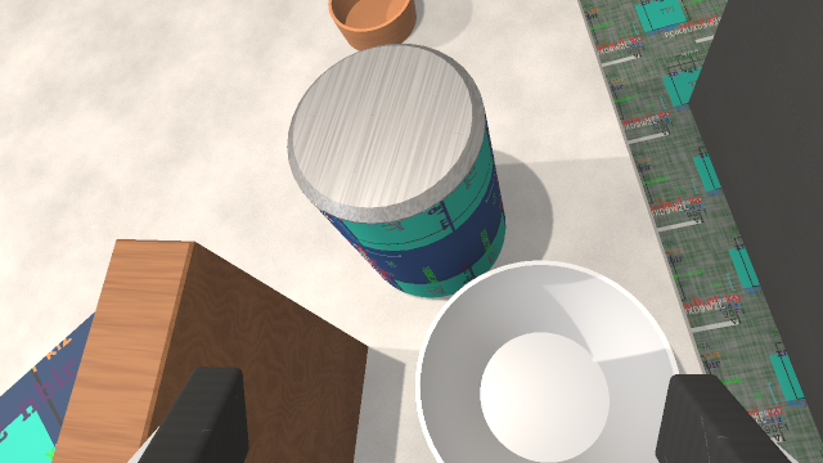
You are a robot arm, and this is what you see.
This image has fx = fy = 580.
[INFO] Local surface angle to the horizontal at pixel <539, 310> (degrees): 65°
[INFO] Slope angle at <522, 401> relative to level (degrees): 0°
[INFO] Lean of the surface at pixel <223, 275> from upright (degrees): 0°
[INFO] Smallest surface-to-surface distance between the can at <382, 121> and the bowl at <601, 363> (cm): 1.1 centimetres
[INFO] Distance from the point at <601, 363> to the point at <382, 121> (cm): 14.7 centimetres
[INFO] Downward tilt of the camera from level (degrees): 66°
